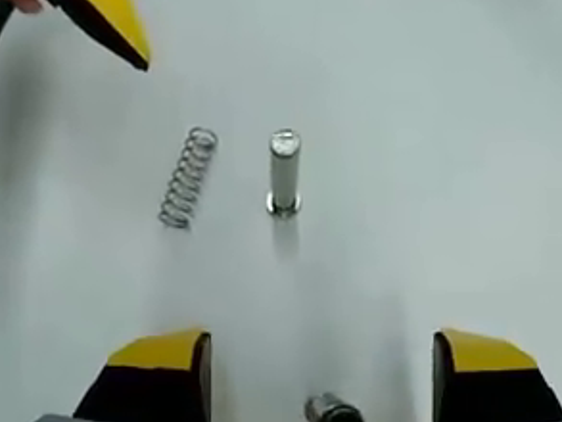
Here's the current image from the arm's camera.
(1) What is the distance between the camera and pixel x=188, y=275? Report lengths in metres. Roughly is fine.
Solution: 0.19 m.
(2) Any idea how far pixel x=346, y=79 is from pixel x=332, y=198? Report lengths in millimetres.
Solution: Around 82 mm, point to point.
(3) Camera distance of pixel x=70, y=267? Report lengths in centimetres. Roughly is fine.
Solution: Estimated at 19 cm.
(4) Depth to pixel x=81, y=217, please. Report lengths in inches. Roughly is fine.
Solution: Pixel x=81, y=217 sits about 8 in away.
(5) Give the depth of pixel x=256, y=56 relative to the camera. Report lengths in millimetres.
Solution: Depth: 245 mm.
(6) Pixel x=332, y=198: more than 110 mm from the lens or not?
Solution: Yes.
